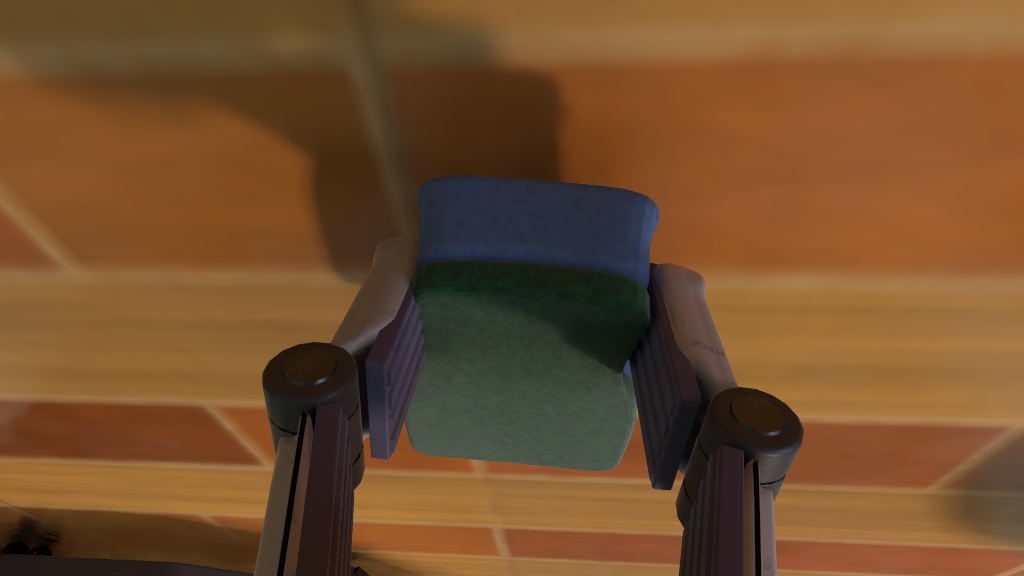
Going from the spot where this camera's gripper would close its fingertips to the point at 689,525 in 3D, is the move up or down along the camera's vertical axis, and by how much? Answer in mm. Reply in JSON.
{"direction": "down", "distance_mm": 30}

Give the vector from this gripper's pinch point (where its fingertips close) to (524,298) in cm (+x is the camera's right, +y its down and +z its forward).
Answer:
(-0.2, -0.7, -1.3)

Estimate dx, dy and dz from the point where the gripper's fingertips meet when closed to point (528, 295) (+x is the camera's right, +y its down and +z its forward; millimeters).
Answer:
(-1, -8, -14)

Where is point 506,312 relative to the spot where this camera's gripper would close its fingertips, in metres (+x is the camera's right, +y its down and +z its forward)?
(-0.006, -0.004, -0.009)

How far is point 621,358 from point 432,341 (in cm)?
4.1

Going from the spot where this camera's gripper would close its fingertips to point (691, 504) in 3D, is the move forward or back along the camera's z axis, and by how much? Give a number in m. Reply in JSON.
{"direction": "back", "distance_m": 0.028}

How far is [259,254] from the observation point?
223mm

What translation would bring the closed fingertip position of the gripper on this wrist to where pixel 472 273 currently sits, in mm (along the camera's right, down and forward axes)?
(-12, -12, -13)

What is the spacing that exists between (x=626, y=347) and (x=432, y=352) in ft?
0.14

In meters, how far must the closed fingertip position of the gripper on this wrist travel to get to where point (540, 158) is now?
0.06

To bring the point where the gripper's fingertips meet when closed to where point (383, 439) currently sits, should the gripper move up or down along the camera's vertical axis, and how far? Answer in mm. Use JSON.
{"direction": "down", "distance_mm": 19}

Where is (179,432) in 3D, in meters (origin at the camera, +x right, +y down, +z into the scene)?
(-0.192, 0.084, 0.362)

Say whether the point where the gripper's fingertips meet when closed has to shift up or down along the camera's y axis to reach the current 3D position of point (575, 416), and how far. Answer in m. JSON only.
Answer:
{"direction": "down", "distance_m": 0.025}

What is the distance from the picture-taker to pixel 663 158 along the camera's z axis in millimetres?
177

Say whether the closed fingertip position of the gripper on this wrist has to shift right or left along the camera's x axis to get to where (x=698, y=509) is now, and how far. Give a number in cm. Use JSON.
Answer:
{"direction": "right", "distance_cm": 2.4}

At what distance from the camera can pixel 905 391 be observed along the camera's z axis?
0.27m

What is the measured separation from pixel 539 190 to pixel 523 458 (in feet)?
0.30

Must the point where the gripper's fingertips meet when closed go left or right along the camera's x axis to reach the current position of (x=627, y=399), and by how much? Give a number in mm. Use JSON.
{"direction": "right", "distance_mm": 23}

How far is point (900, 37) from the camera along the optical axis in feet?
0.47

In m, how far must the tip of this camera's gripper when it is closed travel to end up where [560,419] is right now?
0.04
